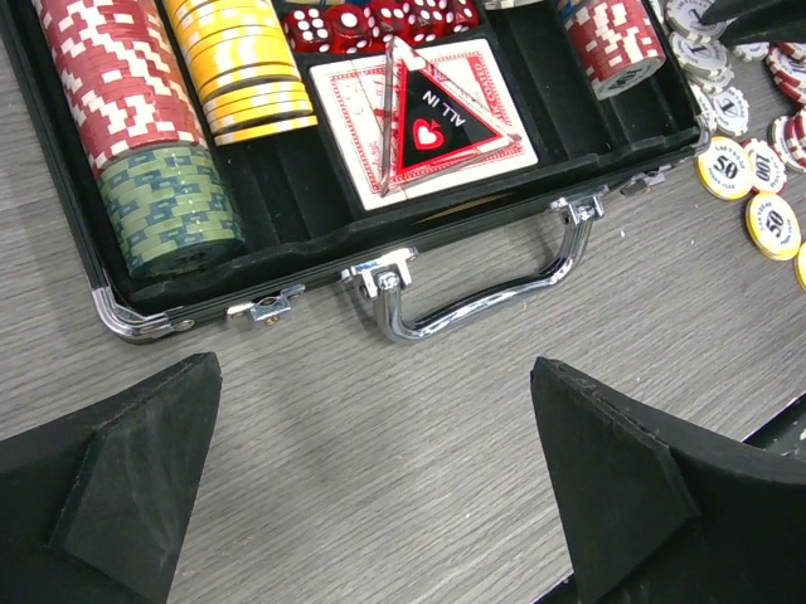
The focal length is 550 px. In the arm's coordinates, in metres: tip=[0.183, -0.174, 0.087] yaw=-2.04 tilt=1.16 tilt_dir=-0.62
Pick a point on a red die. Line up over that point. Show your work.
Red die: at (307, 32)
Spot straight below the gripper: (314, 395)
Gap right in the picture ≈ -0.014 m
Gap up in the picture ≈ 0.145 m
Picture right, in the arm's axes = (cos(yaw), sin(yaw)) = (cos(-2.04), sin(-2.04)) = (-0.452, -0.892)
Picture up, in the arm's axes = (-sin(yaw), cos(yaw)) = (0.892, -0.452)
Move = gap right × picture right + gap up × picture up = -0.014 × (-0.452, -0.892) + 0.145 × (0.892, -0.452) = (0.136, -0.053) m
Target = tip + move = (0.183, -0.174) + (0.136, -0.053) = (0.319, -0.227) m
Length of the move = √(0.136² + (-0.053)²) = 0.146 m
Already lined up (within 0.02 m)? 0.146 ≥ 0.02, so no
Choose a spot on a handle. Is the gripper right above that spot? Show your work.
Handle: at (385, 271)
Spot straight below the gripper: (314, 395)
Gap right in the picture ≈ 0.020 m
Gap up in the picture ≈ 0.045 m
Picture right, in the arm's axes = (cos(yaw), sin(yaw)) = (cos(-2.04), sin(-2.04)) = (-0.452, -0.892)
Picture up, in the arm's axes = (-sin(yaw), cos(yaw)) = (0.892, -0.452)
Move = gap right × picture right + gap up × picture up = 0.020 × (-0.452, -0.892) + 0.045 × (0.892, -0.452) = (0.031, -0.038) m
Target = tip + move = (0.183, -0.174) + (0.031, -0.038) = (0.214, -0.212) m
Length of the move = √(0.031² + (-0.038)²) = 0.049 m
Lined up (within 0.02 m)? 0.049 ≥ 0.02, so no
